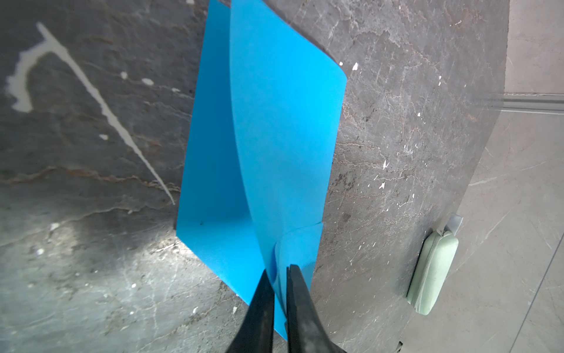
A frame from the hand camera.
Does moving the pale green pouch to the image centre require increasing its x-coordinate? No
If the image were flipped top to bottom before planning, on which side, left or right, would the pale green pouch appear? Right
